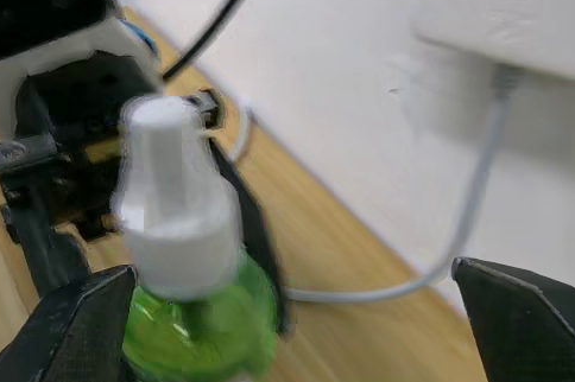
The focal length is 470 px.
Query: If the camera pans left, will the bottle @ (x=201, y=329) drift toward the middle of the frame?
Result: Yes
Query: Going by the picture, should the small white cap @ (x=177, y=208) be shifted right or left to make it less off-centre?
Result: Right
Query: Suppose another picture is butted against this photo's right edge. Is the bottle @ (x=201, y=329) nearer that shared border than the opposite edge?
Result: No
